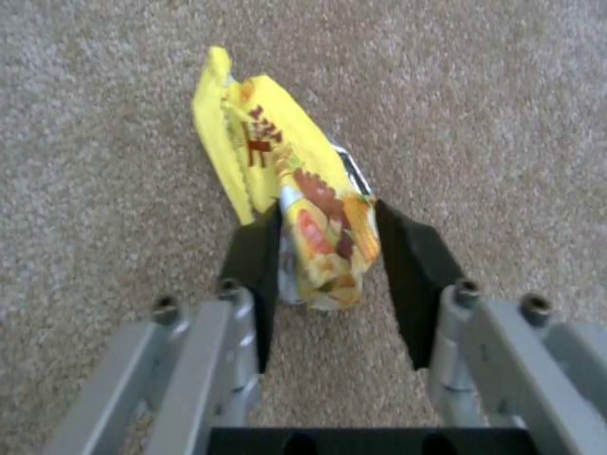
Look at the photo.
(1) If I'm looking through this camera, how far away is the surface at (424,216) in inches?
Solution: 7.1 in or so.
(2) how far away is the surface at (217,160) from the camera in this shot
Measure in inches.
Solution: Roughly 5.7 in from the viewpoint.
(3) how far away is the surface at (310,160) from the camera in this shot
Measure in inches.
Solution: The surface at (310,160) sits about 5.4 in away.
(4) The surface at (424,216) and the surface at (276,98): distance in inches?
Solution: Around 4.0 in.
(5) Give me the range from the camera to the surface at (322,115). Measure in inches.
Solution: The camera is 6.7 in from the surface at (322,115).
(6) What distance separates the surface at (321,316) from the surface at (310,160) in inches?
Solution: roughly 2.5 in
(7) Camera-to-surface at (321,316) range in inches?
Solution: It's about 6.3 in away.
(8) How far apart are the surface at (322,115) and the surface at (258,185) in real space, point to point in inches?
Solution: Around 2.1 in.
